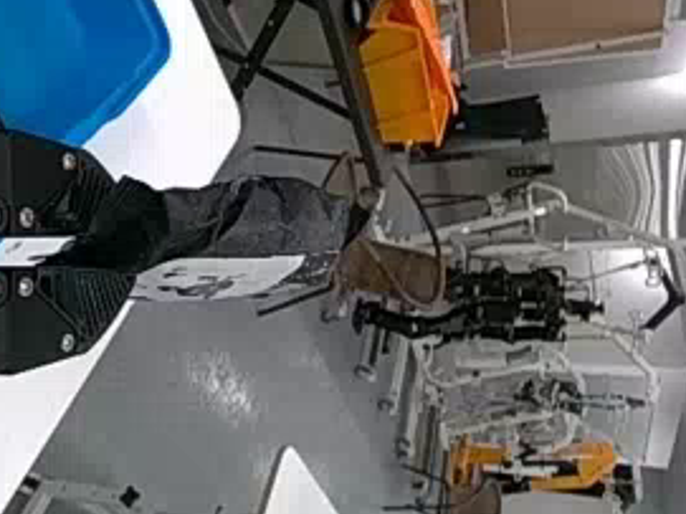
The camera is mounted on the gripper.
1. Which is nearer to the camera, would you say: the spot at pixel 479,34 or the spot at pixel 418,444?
the spot at pixel 479,34
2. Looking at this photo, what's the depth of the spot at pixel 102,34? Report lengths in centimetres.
~50 centimeters
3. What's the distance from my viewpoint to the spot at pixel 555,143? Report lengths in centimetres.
~474 centimeters
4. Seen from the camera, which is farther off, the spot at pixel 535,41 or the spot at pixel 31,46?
the spot at pixel 535,41
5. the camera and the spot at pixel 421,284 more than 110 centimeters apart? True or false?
true
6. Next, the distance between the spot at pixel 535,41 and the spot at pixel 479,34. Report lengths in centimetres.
~33 centimeters
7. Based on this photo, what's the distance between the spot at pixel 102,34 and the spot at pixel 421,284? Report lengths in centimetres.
~173 centimeters
